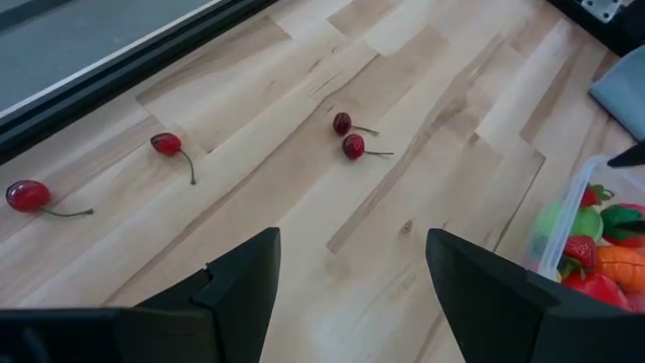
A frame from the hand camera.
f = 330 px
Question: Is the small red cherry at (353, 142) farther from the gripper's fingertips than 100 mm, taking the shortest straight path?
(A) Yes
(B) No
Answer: A

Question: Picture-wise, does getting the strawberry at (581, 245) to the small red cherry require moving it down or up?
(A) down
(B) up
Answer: B

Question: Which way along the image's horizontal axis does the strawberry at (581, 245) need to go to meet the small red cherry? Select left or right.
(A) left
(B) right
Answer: A

